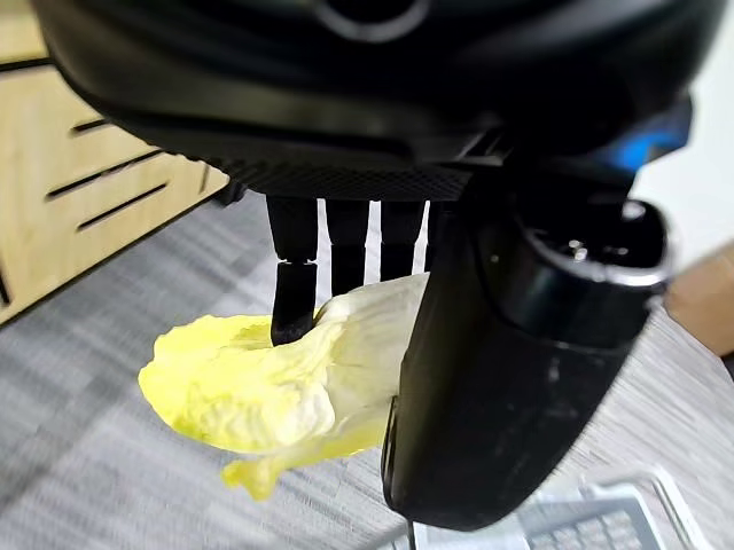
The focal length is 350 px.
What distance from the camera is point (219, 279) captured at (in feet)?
2.83

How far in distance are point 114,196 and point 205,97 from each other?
27.84 inches

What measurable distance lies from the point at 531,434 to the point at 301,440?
0.08 meters

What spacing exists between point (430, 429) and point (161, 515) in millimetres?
684

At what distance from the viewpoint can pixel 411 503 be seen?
81 mm

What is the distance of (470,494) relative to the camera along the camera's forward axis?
0.07 metres

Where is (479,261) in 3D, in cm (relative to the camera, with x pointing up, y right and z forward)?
(0.4, 1.5, 5.4)

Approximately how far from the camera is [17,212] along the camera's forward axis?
0.44 metres

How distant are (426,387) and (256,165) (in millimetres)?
56

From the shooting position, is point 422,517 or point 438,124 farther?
point 422,517

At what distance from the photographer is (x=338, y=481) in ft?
2.35

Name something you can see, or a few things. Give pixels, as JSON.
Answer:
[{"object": "cabbage", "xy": [271, 384]}]

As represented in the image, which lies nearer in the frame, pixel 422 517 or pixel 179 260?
pixel 422 517

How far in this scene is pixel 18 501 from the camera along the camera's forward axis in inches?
18.74

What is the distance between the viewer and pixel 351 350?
0.409 ft

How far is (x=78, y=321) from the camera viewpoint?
65.3 cm

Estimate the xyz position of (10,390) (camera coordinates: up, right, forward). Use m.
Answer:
(-0.158, -0.593, 0.543)

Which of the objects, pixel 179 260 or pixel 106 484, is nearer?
pixel 106 484
